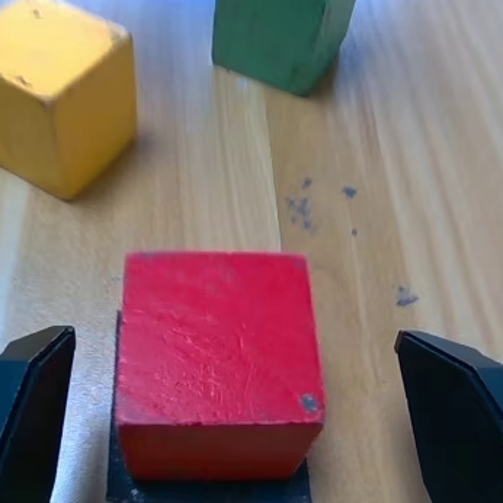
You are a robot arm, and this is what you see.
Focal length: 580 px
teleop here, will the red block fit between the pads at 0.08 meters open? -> yes
